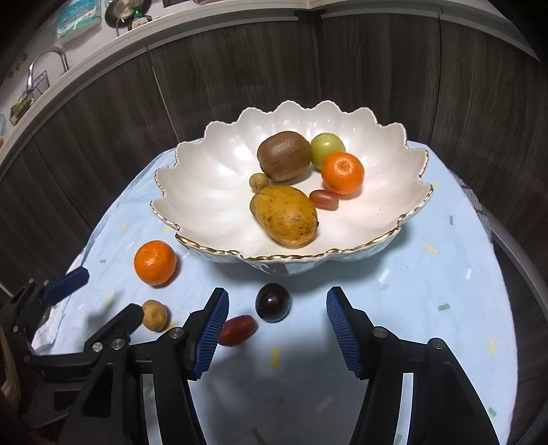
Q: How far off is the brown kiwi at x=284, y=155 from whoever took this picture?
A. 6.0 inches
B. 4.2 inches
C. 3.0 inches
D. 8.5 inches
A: D
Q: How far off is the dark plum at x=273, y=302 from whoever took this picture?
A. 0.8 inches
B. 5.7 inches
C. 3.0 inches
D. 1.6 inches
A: B
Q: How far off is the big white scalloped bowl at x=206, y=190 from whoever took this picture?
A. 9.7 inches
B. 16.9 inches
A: A
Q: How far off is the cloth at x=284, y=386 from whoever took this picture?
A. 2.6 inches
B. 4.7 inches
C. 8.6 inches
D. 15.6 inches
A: B
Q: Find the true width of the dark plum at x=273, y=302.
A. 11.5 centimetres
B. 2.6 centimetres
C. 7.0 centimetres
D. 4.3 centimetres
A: B
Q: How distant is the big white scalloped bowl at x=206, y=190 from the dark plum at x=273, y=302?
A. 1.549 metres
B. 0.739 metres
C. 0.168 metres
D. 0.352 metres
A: C
